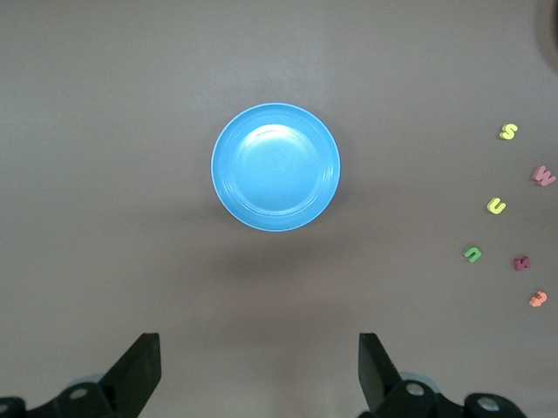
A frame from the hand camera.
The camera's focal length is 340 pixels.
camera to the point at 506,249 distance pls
About 59.4 cm
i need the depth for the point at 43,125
About 51.2 cm
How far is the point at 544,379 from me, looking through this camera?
About 65.9 cm
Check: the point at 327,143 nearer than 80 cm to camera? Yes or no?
Yes
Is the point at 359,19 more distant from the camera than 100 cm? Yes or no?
No
